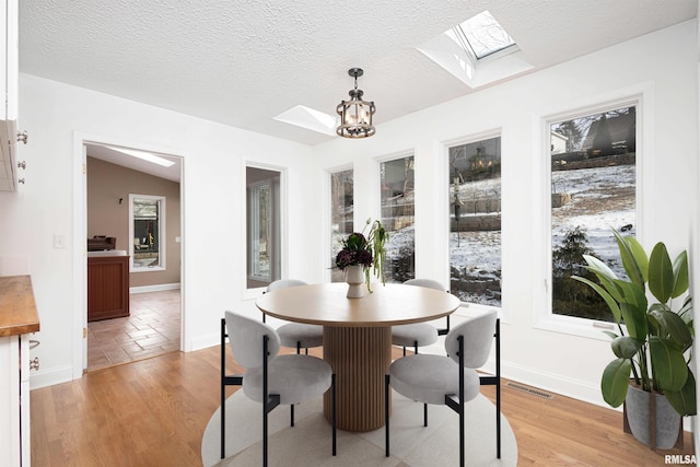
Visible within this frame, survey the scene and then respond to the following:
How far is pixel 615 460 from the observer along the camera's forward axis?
1.80 metres

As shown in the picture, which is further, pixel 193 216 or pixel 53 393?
pixel 193 216

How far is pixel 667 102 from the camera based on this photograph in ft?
7.06

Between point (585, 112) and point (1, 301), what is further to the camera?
point (585, 112)

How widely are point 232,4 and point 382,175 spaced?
2.49m

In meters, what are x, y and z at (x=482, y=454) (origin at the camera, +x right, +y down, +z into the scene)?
(0.73, 1.21, 1.86)

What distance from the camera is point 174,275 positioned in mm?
7820

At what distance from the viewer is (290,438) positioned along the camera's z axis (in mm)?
2029

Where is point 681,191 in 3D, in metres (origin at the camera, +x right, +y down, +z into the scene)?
(2.05, -0.26, 2.09)

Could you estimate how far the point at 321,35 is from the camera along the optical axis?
2.23m

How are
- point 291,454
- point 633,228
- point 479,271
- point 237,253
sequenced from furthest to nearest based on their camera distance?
point 237,253, point 479,271, point 633,228, point 291,454

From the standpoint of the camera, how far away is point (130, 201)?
23.7 ft

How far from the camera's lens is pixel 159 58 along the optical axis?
8.16ft

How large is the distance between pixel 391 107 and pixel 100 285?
485cm

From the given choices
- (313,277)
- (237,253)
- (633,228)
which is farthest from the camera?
(313,277)

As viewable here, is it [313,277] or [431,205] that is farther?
[313,277]

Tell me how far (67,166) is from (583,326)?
4.38m

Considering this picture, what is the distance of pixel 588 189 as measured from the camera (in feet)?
8.48

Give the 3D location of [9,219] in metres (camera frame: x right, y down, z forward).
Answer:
(-2.67, -0.11, 2.65)

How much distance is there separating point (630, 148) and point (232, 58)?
116 inches

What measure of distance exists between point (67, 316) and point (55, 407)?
0.79m

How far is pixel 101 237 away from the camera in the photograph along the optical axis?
18.7 feet

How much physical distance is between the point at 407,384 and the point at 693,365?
1.62 meters
